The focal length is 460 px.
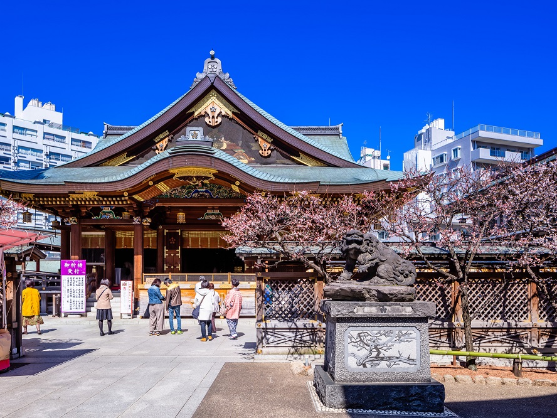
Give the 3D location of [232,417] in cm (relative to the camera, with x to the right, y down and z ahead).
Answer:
(-57, 258, 569)

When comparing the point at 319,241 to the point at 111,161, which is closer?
the point at 319,241

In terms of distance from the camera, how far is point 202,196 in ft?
65.6

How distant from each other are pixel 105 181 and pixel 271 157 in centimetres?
733

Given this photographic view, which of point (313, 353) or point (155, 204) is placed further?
point (155, 204)

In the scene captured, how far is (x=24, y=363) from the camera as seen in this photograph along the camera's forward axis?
9125mm

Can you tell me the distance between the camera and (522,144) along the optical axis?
48.1 meters

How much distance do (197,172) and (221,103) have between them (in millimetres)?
4448

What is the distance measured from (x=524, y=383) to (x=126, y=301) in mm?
13329

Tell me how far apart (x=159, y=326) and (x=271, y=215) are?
5275mm

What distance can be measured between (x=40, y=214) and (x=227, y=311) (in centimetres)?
5035

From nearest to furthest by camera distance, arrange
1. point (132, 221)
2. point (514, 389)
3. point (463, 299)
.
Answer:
point (514, 389)
point (463, 299)
point (132, 221)

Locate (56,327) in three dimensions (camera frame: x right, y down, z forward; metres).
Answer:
(-7.40, 3.94, 15.25)

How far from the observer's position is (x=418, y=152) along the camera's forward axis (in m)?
51.5

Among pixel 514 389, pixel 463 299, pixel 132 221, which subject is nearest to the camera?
pixel 514 389

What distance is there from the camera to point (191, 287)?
17.6 meters

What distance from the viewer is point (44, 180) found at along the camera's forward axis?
18.4 m

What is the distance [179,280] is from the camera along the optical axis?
1789cm

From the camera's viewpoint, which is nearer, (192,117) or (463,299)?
(463,299)

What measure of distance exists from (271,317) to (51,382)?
4.50 metres

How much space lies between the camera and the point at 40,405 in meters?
6.16

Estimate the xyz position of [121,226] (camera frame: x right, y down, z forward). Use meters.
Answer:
(-7.36, 0.83, 21.43)

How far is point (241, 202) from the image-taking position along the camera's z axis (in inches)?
766
